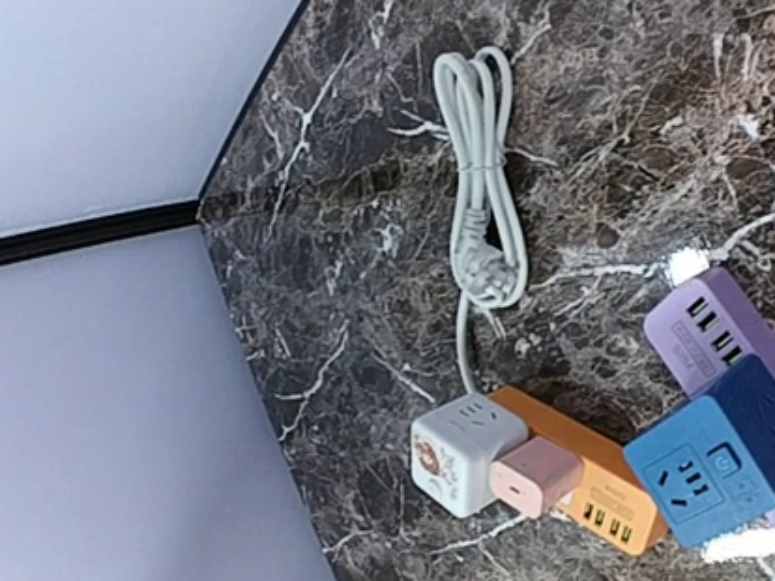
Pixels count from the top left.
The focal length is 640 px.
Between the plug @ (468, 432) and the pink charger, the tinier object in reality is the pink charger.
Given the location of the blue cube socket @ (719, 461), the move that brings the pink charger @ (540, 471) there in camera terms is 4.9 cm to the right, 3.2 cm up and 13.3 cm back.
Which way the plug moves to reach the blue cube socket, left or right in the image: right.
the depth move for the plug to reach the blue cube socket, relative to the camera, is closer
